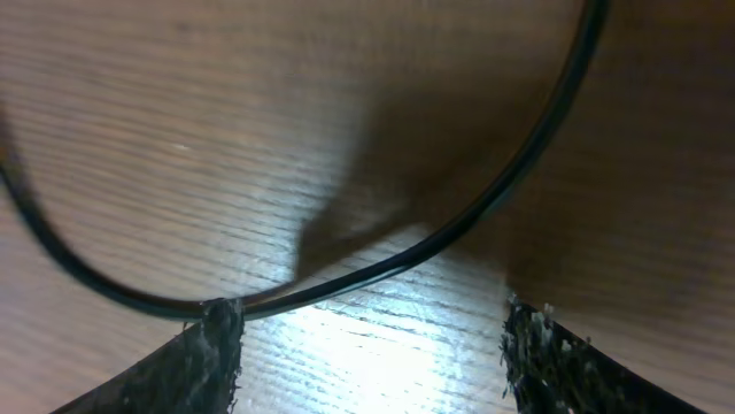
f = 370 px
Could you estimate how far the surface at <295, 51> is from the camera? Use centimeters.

10.5 centimeters

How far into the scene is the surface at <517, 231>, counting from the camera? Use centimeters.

10.0 centimeters

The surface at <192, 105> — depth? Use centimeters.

11.5 centimeters

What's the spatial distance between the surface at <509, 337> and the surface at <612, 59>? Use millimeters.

74 millimeters

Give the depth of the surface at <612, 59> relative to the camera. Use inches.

3.4 inches

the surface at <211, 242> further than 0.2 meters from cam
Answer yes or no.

No

